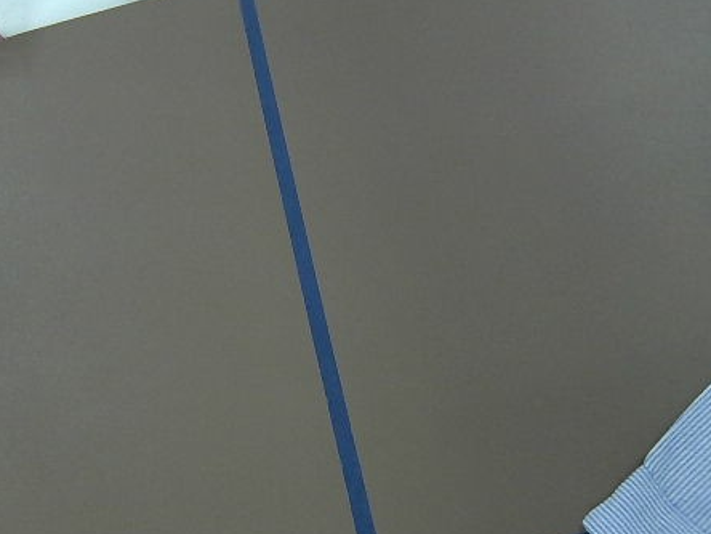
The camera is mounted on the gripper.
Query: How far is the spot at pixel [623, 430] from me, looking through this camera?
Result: 39.4 cm
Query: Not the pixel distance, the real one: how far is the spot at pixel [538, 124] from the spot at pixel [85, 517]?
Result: 34.8 cm
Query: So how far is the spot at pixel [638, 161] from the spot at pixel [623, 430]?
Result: 15.7 cm
